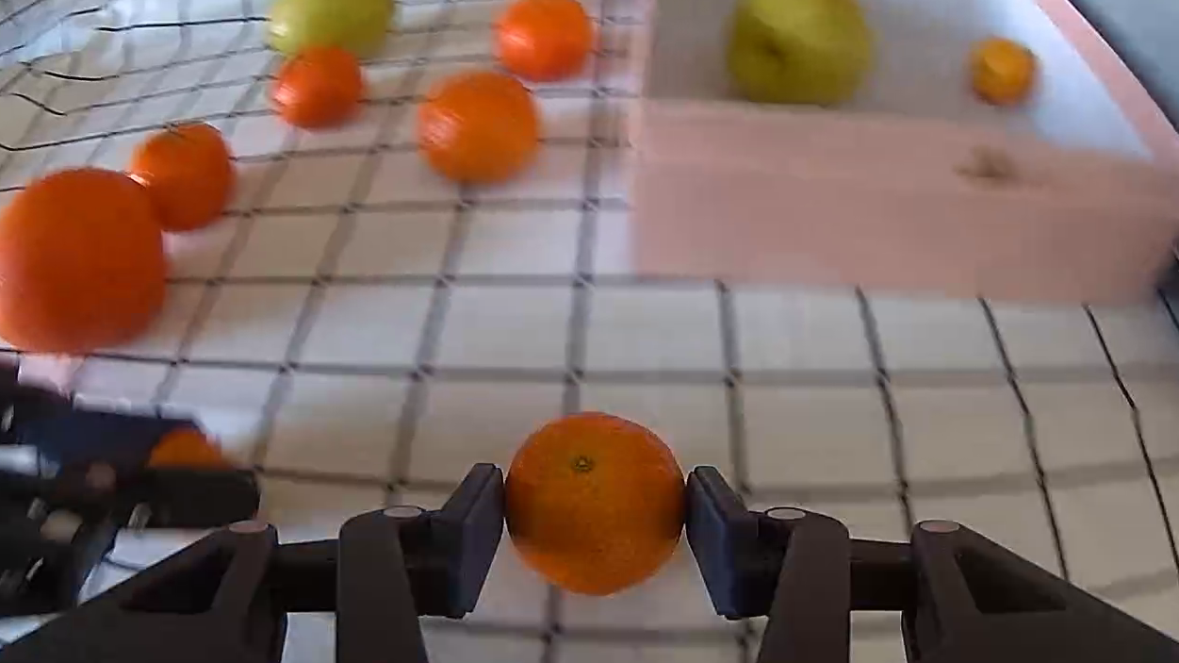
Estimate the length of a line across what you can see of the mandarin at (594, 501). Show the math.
Actual span ≈ 3.5 cm
Endpoints: (591, 595), (598, 412)
Apparent span = √((598 − 591)² + (595 − 412)²) = 183 px
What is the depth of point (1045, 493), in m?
0.175
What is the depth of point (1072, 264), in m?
0.203
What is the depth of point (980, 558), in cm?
7.4
